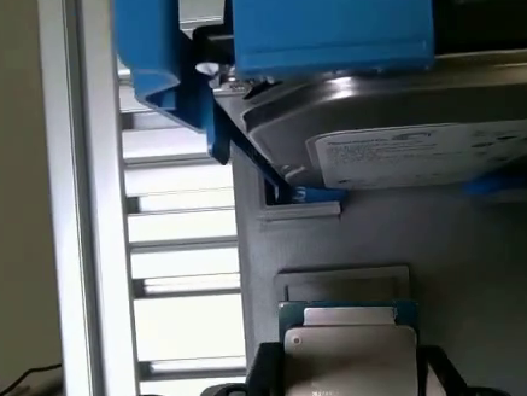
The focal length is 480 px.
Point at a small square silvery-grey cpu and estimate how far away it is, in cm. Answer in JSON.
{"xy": [351, 374], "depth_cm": 13.7}
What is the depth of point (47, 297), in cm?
110.1
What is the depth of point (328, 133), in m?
0.094
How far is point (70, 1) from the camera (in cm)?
22.6
